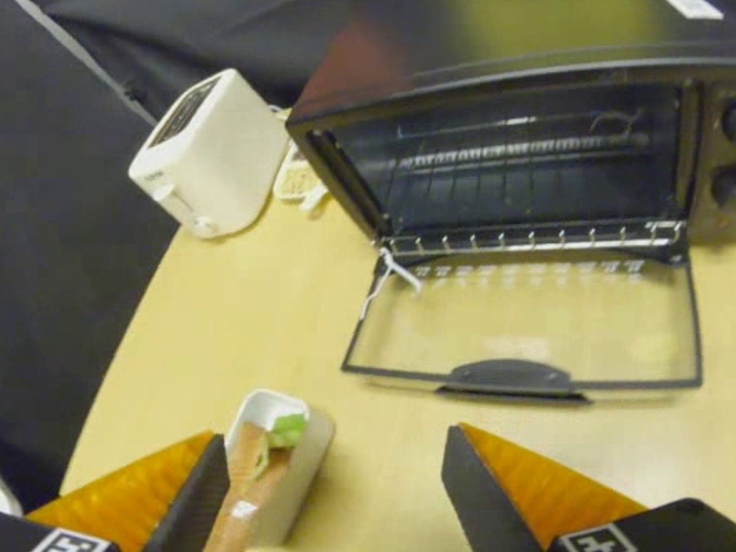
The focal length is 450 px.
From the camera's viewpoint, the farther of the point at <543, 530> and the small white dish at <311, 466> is the small white dish at <311, 466>.
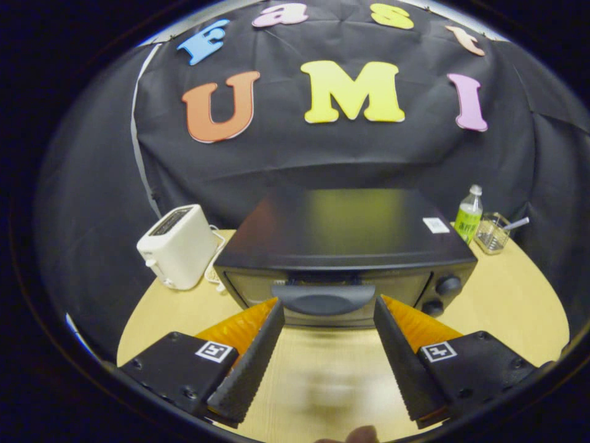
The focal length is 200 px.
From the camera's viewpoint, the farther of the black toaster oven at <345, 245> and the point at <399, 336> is the black toaster oven at <345, 245>.
